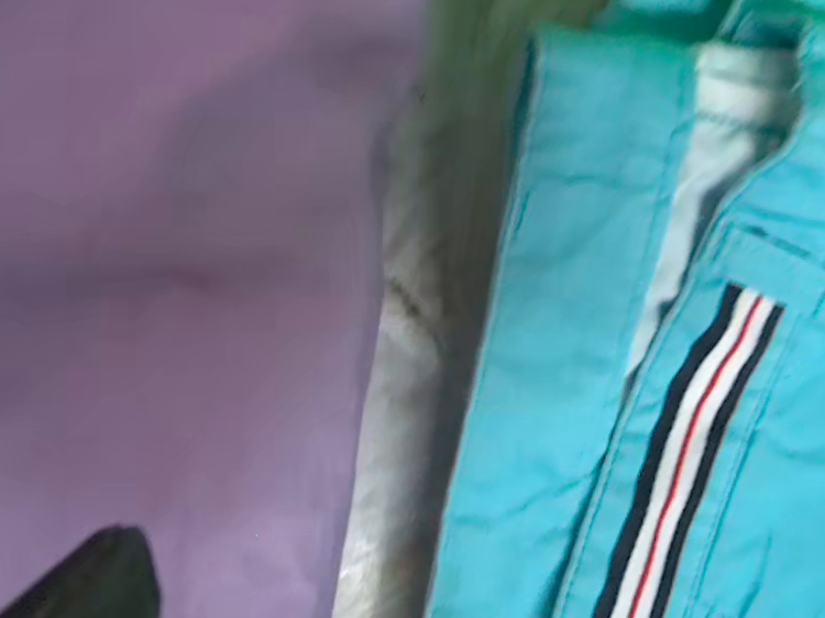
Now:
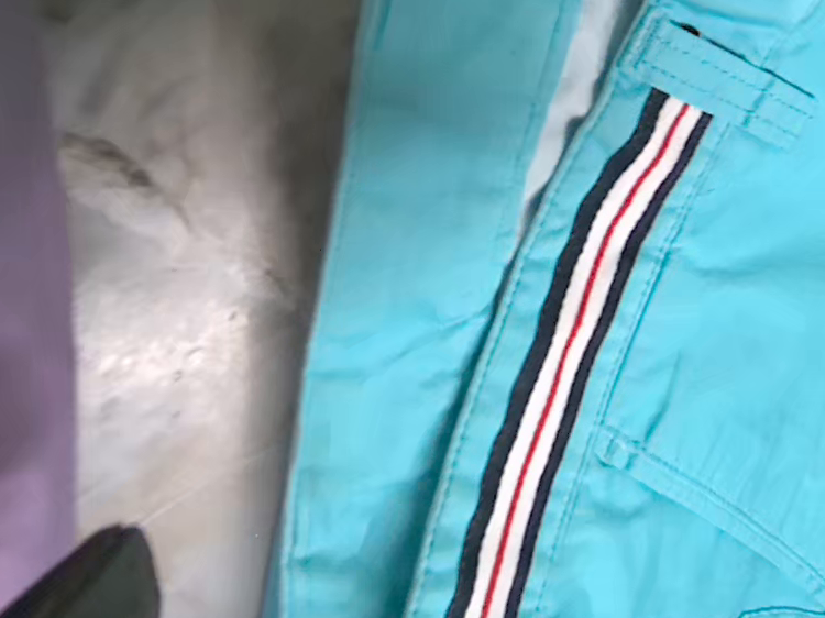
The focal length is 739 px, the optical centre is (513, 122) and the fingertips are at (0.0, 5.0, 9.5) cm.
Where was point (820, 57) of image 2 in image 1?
out of view
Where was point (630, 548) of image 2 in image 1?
out of view
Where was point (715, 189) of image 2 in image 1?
[793, 374]
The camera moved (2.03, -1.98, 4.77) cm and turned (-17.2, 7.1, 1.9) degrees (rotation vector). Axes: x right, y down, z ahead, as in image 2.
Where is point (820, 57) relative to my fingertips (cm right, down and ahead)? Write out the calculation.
Match in image 1: out of view, so can't triangulate
Depth ~ 16.9 cm
Right of the camera = (x - centre x) * depth / focal length = (820 - 513) * 16.9 / 739 = 7.0 cm
Down from the camera = (y - centre y) * depth / focal length = (57 - 122) * 16.9 / 739 = -1.5 cm
From the fingertips = (right, down, depth) - fingertips = (7.0, -1.5, 16.9) - (0.0, 5.0, 9.5) = (7.0, -6.5, 7.4) cm
Between the fingers? no
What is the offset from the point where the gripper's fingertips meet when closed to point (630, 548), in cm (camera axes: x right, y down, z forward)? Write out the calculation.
Match in image 1: out of view, so can't triangulate
Depth ~ 18.5 cm
Right of the camera ~ 2.9 cm
Down from the camera ~ 10.0 cm
From the fingertips = (right, down, depth) - fingertips = (2.9, 10.0, 18.5) - (0.0, 5.0, 9.5) = (2.9, 5.0, 9.0) cm
Between the fingers? no
